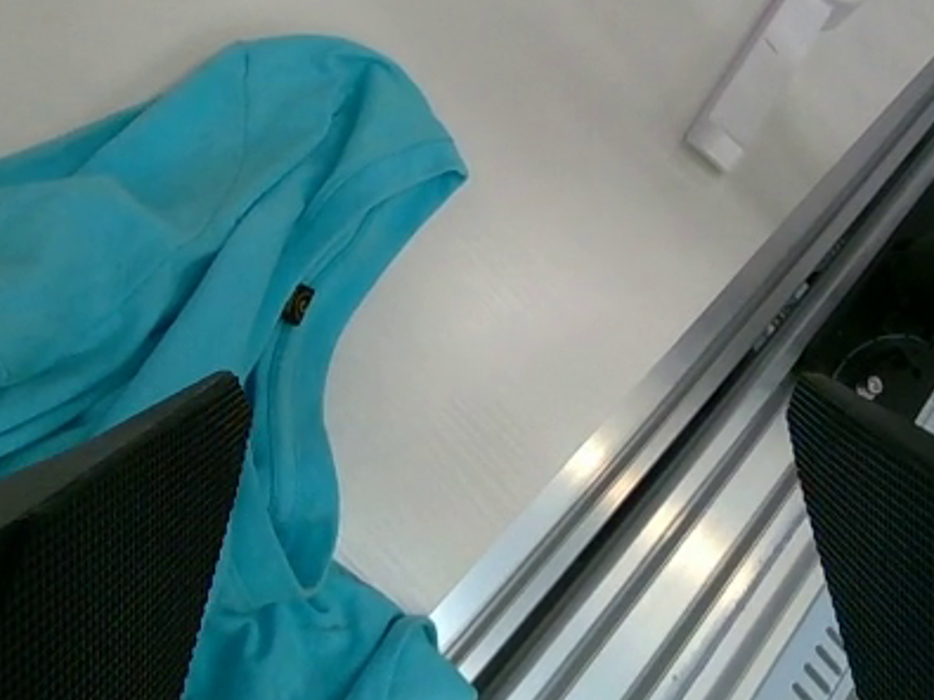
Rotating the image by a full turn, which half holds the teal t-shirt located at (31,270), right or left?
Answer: Left
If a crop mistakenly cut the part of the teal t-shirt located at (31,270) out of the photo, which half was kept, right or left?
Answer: Right
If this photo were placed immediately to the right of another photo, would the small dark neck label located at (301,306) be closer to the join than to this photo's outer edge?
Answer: Yes
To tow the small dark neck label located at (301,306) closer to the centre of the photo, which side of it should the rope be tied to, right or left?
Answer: Right
